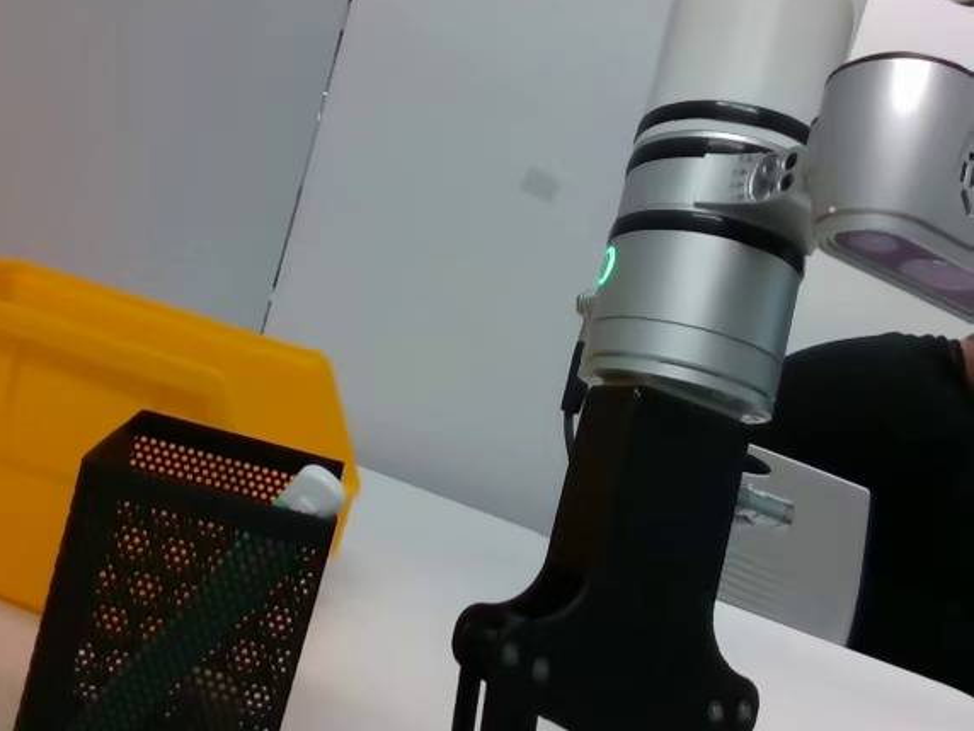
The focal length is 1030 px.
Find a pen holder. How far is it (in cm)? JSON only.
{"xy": [172, 595], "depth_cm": 28.1}
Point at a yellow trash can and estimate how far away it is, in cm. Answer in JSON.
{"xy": [36, 374], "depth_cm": 41.8}
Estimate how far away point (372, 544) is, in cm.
64.2
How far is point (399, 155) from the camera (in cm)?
87.9
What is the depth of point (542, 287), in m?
0.858
